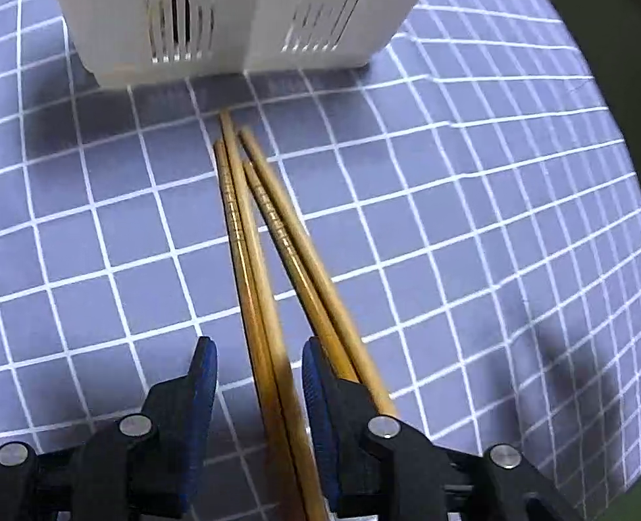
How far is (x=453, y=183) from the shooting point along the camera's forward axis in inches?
7.47

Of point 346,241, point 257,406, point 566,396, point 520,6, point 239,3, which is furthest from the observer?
point 520,6

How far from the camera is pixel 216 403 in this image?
0.145 meters

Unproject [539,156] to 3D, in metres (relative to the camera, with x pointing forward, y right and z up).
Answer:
(0.214, 0.134, 0.060)

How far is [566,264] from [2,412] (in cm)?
29.3

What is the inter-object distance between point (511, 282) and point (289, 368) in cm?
12.0

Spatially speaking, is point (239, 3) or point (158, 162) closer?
point (239, 3)

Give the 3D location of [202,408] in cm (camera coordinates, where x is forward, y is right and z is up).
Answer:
(9.2, -2.8, -3.7)

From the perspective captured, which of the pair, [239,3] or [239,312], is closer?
[239,3]

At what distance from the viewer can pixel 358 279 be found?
6.62 inches

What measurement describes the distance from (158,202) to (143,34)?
0.067 meters

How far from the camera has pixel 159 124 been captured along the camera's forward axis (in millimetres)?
154

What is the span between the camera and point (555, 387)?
0.193 meters

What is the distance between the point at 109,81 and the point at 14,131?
50mm

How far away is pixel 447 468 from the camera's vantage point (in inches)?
2.93

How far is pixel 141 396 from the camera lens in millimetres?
137

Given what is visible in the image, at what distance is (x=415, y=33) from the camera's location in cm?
20.3

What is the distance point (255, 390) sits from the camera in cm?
15.0

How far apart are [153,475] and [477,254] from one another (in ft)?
0.554

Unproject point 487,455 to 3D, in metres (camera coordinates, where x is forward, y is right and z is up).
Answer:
(0.073, 0.037, -0.040)

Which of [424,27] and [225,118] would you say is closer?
[225,118]

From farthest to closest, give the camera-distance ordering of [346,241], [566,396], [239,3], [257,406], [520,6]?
[520,6] > [566,396] > [346,241] > [257,406] > [239,3]

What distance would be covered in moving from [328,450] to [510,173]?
0.596 feet
